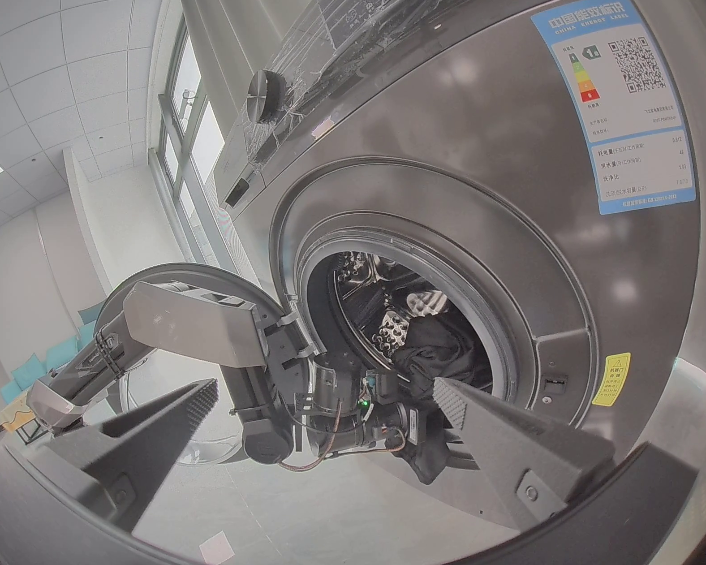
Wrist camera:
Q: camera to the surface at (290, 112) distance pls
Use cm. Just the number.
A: 17.7
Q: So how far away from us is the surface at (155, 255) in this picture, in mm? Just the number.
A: 2726
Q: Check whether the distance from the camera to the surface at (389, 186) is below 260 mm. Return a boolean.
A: true
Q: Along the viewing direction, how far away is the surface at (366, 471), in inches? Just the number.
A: 21.6
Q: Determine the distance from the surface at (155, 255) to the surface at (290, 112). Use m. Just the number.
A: 3.865
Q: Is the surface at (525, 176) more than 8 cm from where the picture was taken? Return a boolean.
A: true
